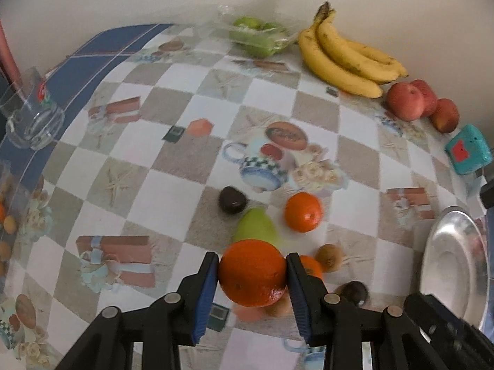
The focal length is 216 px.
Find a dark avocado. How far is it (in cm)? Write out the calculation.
Pixel: (232, 200)
Endpoints: (223, 212), (240, 191)
Span in the image = sqrt((240 - 223)**2 + (212 - 191)**2) = 27 px
Physical span ~ 2.5 cm
Distance = focal length * physical span / span in the image = 216 * 2.5 / 27 = 20.0 cm
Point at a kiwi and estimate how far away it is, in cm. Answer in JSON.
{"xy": [330, 258], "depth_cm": 18.2}
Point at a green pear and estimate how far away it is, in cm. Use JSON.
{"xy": [256, 229], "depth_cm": 17.3}
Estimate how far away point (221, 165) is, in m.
0.231
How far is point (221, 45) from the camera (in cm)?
32.8
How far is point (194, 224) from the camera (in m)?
0.204
